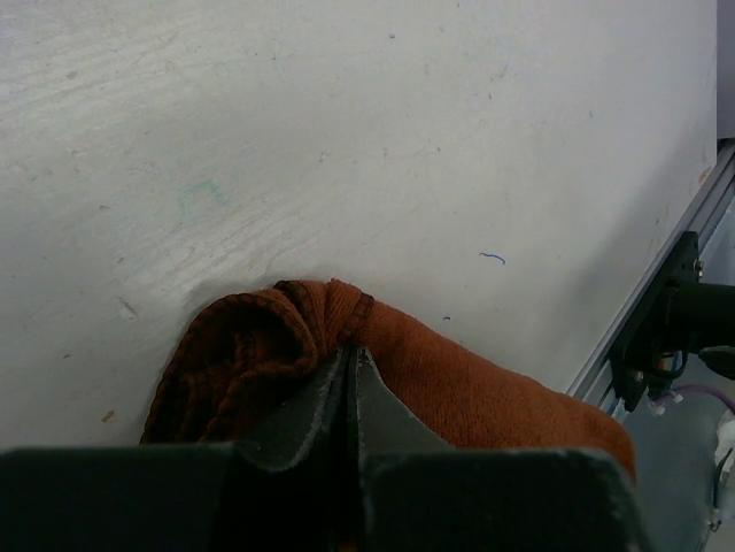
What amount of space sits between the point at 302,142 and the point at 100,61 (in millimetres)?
60

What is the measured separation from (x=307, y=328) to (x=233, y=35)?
0.089 meters

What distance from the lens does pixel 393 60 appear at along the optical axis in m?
0.171

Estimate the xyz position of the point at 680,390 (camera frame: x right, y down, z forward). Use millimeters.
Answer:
(325, 118, 471)

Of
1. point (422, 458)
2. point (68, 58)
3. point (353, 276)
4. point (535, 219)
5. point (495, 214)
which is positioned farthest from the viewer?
point (535, 219)

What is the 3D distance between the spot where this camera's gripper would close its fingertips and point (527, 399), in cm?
6.6

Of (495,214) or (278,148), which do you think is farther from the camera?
(495,214)

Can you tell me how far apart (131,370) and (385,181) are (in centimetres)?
10.9

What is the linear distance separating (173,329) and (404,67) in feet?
0.425

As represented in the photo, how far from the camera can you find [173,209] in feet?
0.408

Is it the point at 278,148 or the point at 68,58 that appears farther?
the point at 278,148

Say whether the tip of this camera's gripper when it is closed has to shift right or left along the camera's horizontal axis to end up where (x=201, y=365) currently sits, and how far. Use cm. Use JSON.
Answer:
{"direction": "left", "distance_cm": 4.2}

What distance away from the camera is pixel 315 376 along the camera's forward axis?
0.376ft

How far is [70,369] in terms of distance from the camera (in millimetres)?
112

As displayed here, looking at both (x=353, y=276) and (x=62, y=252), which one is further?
(x=353, y=276)

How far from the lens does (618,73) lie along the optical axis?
1.012 ft

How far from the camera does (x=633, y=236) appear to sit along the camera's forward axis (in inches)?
14.29

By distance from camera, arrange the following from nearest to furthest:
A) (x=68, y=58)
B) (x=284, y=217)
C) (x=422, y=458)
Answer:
1. (x=422, y=458)
2. (x=68, y=58)
3. (x=284, y=217)

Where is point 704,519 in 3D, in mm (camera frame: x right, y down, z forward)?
(502, 364, 675)

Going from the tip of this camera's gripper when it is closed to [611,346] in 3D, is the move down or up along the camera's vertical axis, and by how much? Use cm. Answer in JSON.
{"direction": "down", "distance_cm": 2.8}

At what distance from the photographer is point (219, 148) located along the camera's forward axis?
0.430 feet

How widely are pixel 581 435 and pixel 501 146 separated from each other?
0.457 ft

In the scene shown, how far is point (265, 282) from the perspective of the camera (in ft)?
0.480

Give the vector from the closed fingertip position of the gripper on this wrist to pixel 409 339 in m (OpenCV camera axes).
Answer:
(0.020, -0.004, 0.002)

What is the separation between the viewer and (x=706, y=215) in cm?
49.3

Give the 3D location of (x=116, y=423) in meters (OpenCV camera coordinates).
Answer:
(-0.070, 0.039, 0.121)

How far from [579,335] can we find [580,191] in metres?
0.100
